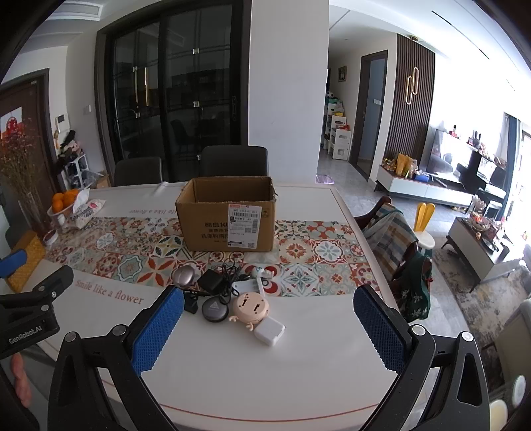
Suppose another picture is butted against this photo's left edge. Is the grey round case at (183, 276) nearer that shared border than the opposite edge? yes
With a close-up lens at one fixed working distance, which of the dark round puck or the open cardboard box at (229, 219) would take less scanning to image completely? the dark round puck
